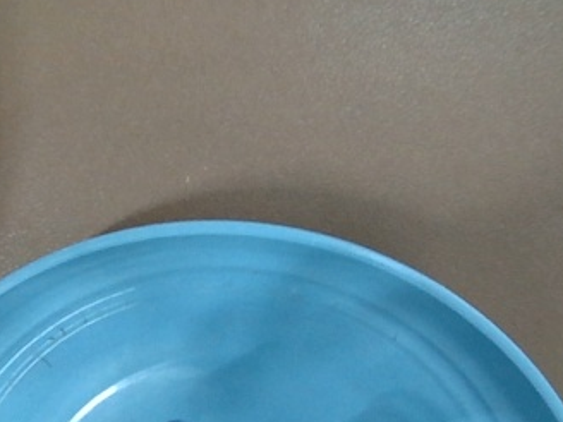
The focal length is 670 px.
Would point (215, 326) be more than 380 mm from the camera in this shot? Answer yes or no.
no

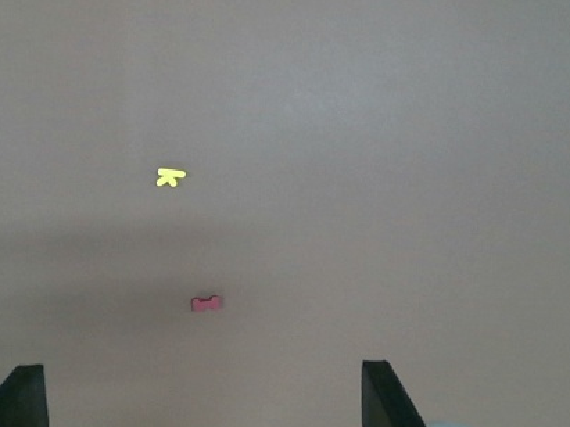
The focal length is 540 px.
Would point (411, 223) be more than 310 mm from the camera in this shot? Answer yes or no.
yes

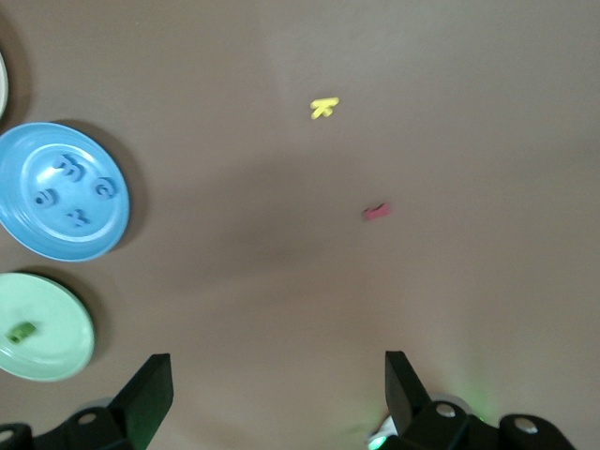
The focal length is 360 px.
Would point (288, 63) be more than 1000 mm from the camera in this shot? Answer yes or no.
no

